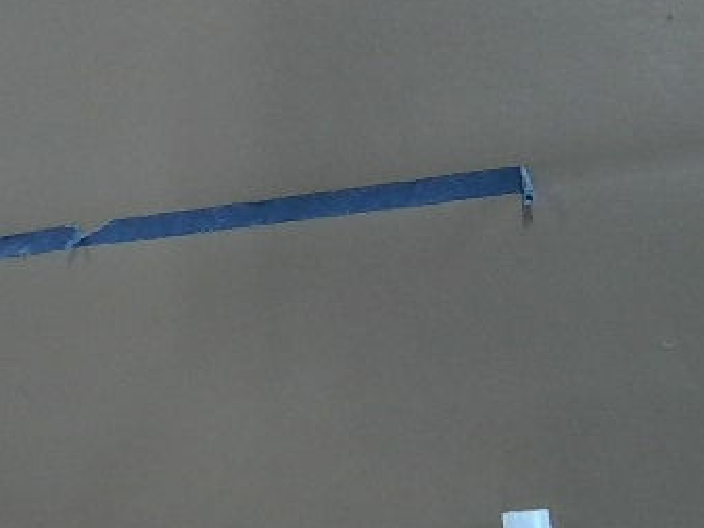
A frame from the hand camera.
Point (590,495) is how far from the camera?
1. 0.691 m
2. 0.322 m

2.

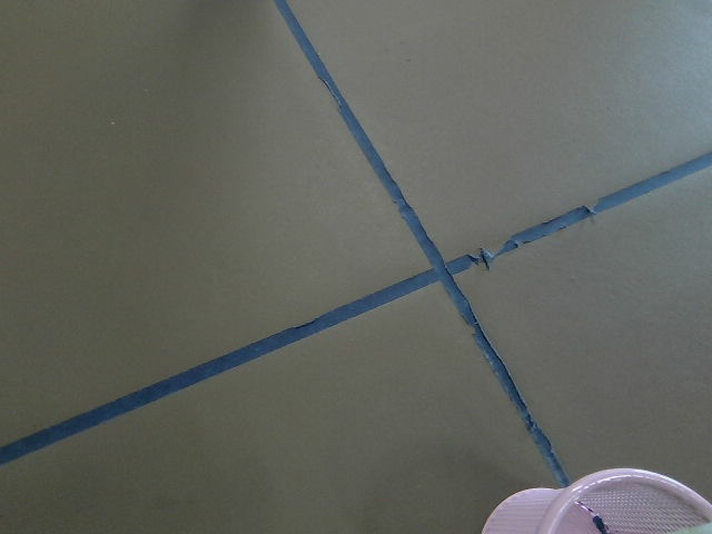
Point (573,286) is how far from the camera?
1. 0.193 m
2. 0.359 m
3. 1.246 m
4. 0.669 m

2.

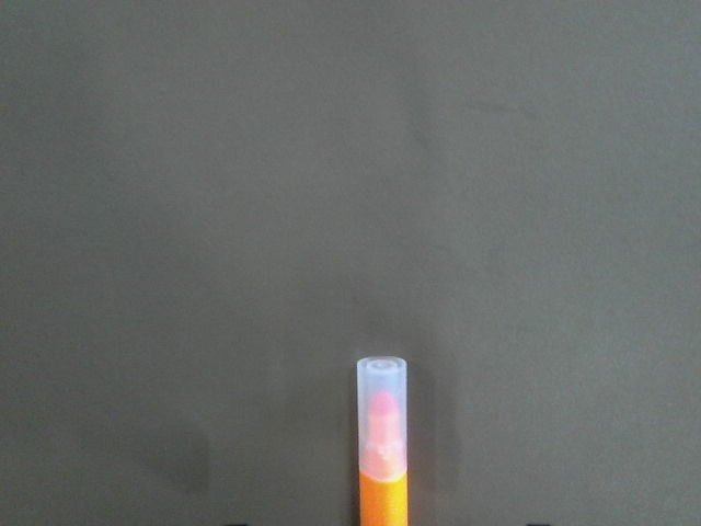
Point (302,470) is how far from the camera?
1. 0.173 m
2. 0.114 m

1.

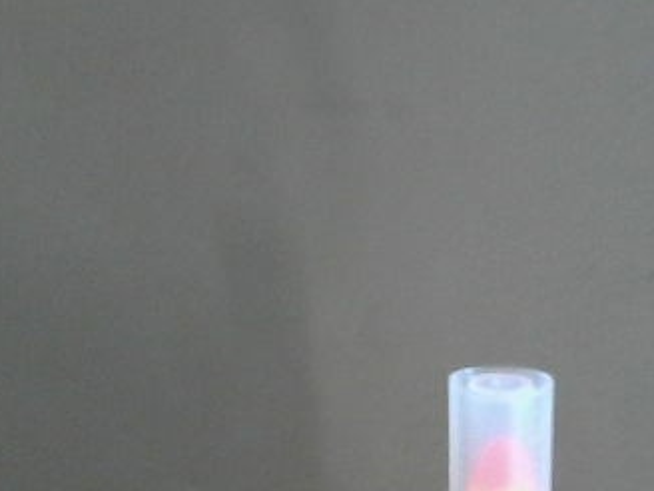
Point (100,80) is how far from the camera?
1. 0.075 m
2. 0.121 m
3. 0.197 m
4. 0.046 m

3.

